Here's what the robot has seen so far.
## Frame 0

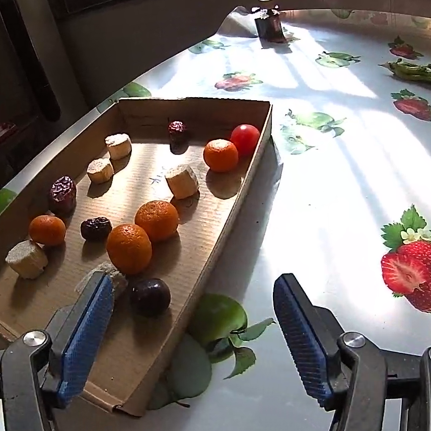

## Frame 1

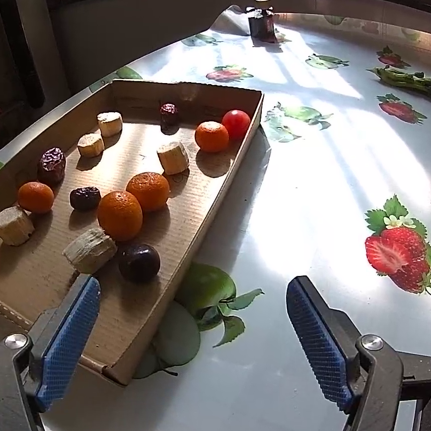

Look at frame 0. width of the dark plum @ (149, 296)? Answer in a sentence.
Width-wise, the dark plum @ (149, 296) comes in at 27 millimeters.
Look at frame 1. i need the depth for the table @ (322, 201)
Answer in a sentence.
The camera is separated from the table @ (322, 201) by 239 millimeters.
